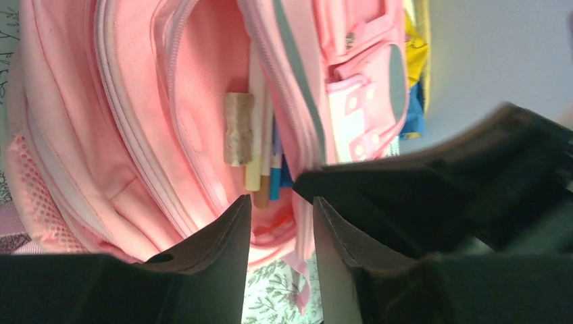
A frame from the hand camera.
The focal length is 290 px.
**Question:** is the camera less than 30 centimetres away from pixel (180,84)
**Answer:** Yes

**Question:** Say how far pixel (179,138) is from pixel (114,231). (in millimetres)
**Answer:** 69 millimetres

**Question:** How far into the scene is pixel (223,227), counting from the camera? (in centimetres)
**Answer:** 10.0 centimetres

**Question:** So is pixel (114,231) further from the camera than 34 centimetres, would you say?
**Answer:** No

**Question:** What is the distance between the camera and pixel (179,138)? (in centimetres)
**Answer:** 19.2 centimetres

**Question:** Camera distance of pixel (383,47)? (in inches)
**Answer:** 13.8 inches

